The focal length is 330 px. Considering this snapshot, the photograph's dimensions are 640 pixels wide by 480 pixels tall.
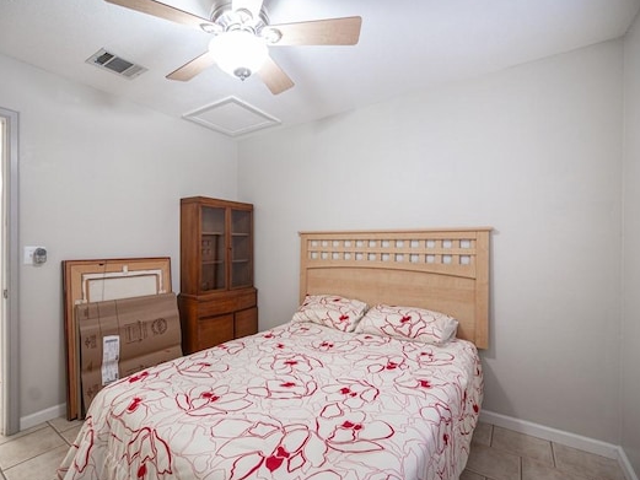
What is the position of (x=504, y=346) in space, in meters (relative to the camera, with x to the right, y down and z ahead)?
(1.30, 0.77, 2.45)

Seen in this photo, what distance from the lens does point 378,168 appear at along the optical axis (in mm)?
2969

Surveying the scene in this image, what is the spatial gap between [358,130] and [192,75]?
1.59 meters

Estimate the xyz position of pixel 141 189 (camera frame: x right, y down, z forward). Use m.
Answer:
(-1.64, -0.46, 2.86)

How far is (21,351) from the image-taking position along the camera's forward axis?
210cm

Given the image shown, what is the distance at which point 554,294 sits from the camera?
7.58 feet

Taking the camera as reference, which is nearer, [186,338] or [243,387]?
[243,387]

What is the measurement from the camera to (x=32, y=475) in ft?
5.48

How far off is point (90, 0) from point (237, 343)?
216cm

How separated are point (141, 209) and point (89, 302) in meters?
0.92

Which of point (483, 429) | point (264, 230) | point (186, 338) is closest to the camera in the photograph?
point (483, 429)

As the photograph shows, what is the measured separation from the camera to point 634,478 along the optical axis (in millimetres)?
1878

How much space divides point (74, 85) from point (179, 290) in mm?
1940

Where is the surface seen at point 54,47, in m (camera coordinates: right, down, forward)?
(-1.73, -1.25, 1.99)

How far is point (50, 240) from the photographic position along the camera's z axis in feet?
7.39

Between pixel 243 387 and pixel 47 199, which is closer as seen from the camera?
pixel 243 387

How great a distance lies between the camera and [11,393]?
2.03 m

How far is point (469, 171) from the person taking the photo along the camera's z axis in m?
2.59

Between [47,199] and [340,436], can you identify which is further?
[47,199]

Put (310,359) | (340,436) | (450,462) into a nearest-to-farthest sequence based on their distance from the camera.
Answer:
(340,436)
(450,462)
(310,359)

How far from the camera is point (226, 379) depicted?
1.63 metres

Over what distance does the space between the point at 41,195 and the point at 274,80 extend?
1881 millimetres

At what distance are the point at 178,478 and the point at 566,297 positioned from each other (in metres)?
2.45
